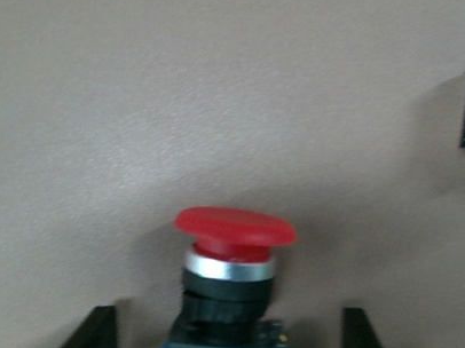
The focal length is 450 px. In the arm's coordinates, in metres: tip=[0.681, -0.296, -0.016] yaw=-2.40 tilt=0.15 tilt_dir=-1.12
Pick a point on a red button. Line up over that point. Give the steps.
Red button: pixel (233, 293)
Going straight down, the gripper lands at: (229, 322)
Gap right in the image: about 0.002 m
Gap up in the image: about 0.020 m
Image right, in the arm's axes = (cos(yaw), sin(yaw)) = (cos(-2.40), sin(-2.40)) = (-0.737, -0.675)
Image up, in the arm's axes = (-sin(yaw), cos(yaw)) = (0.675, -0.737)
Move = gap right * image right + gap up * image up = 0.002 * (-0.737, -0.675) + 0.020 * (0.675, -0.737) = (0.012, -0.016) m
Goal = tip + move = (0.681, -0.296) + (0.012, -0.016) = (0.693, -0.312) m
Length of the move = sqrt(0.012^2 + (-0.016)^2) = 0.02000 m
Lined up before the move (within 0.02 m)? 0.02000 >= 0.02, so no
